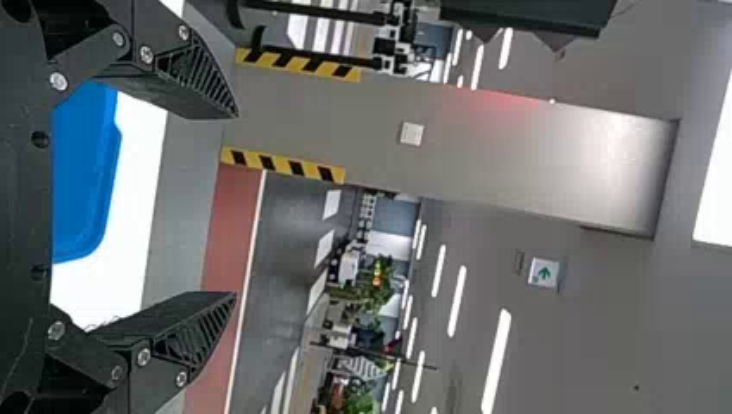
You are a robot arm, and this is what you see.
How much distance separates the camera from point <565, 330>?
2.9 metres.
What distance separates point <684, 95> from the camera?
2.1 metres.
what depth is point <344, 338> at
6.5 metres.
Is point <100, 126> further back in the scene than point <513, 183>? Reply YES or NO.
NO.
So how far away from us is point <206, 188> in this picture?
2.1 metres.
